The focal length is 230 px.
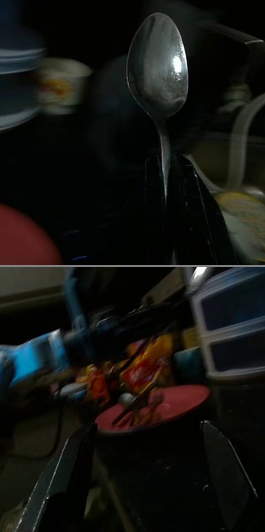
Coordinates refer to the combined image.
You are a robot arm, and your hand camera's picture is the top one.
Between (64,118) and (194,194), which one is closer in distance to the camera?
(194,194)

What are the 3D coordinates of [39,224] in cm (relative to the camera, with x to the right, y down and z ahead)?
(-9.8, 9.7, 24.4)

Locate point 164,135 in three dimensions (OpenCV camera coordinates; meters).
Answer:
(0.017, 0.001, 0.116)

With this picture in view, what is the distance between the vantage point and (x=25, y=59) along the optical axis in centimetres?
31.8

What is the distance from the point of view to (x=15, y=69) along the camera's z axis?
0.31m

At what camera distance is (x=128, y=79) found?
0.12m

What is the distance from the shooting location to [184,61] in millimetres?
118

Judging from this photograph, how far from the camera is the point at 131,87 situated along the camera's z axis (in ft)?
0.40

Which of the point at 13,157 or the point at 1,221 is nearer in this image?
the point at 1,221

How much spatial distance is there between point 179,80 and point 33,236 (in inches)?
7.86

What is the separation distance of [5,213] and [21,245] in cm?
4.3

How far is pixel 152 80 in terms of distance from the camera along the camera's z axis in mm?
119

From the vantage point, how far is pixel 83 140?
390mm

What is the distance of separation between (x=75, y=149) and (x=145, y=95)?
0.27 metres

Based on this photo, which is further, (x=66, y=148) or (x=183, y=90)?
(x=66, y=148)

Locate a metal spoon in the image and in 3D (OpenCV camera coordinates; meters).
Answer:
(158,71), at (0.014, -0.033, 0.119)

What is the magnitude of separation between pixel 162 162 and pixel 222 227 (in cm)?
3.5

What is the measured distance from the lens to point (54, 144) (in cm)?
36.1
